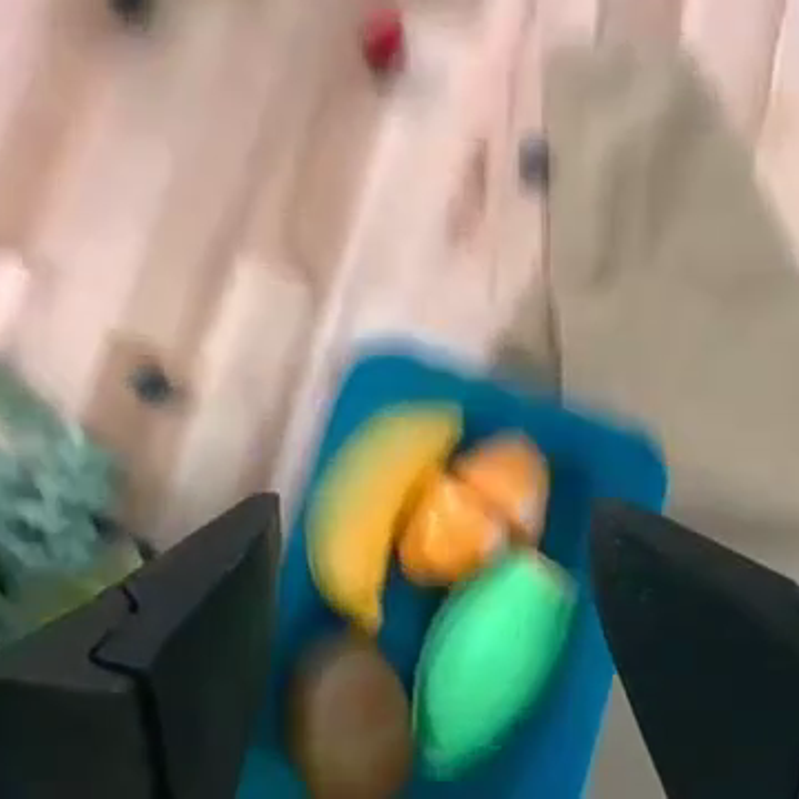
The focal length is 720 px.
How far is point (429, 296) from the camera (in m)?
0.339
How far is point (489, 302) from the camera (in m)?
0.341
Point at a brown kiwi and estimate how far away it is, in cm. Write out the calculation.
Pixel: (347, 709)
Edge pixels: (285, 715), (407, 715)
Span in pixels = 407 - 285 = 122 px
True span ≈ 4.6 cm
Depth = focal length × true span / span in pixels = 720 × 4.6 / 122 = 27.1 cm
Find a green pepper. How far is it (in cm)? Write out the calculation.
Pixel: (493, 644)
Edge pixels: (426, 637), (539, 694)
Span in pixels = √((539 - 426)² + (694 - 637)²) = 127 px
True span ≈ 4.8 cm
Depth = focal length × true span / span in pixels = 720 × 4.8 / 127 = 27.2 cm
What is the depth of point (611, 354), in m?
0.345
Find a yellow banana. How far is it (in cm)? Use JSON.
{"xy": [376, 509], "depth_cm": 28.7}
